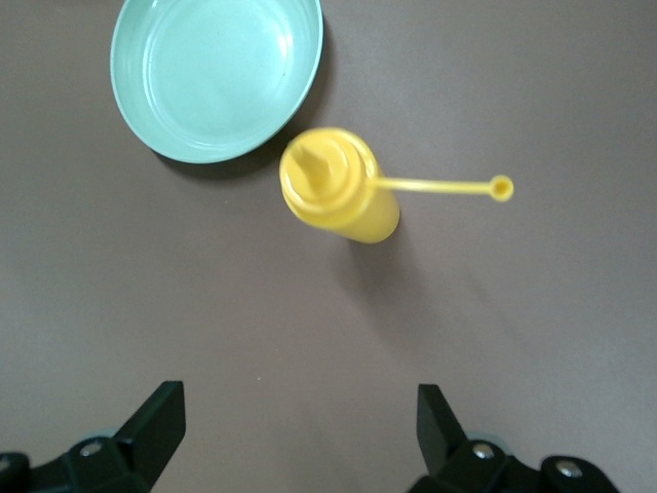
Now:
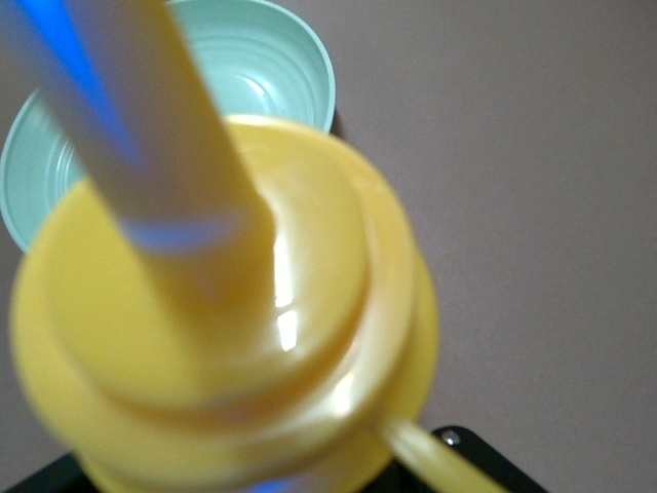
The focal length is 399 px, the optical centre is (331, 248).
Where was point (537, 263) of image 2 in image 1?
[454, 84]
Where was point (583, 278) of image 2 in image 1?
[480, 87]
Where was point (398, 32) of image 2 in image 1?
out of view
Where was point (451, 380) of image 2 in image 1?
[415, 161]
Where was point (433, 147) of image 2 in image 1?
[383, 21]
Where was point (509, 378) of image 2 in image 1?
[445, 152]
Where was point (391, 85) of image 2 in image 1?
out of view
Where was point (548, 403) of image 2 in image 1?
[465, 159]
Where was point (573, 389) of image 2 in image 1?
[477, 149]
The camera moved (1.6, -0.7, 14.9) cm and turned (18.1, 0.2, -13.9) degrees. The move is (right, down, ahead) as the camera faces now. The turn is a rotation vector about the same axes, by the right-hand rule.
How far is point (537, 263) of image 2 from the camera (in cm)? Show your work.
Same point in image 1: (454, 84)
Lens distortion: small
With the camera's turn undone = (454, 84) rotated by (-18.1, -0.2, 13.9) degrees = (464, 249)
Shift in x = 464 - 537 = -73 px
Pixels from centre = 464 - 331 = 133 px
Depth = (focal length * move right - pixels from centre * move ahead) / shift = (399 * 1.6 - 133 * 14.9) / (-73) = (638.4 - 1981.7) / (-73) = -1343.3 / (-73) = 18.4 cm
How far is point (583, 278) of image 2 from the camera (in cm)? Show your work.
Same point in image 1: (480, 87)
Lens distortion: small
With the camera's turn undone = (480, 87) rotated by (-18.1, -0.2, 13.9) degrees = (487, 257)
Shift in x = 487 - 583 = -96 px
Pixels from centre = 487 - 331 = 156 px
Depth = (focal length * move right - pixels from centre * move ahead) / shift = (399 * 1.6 - 156 * 14.9) / (-96) = (638.4 - 2324.4) / (-96) = -1686 / (-96) = 17.6 cm
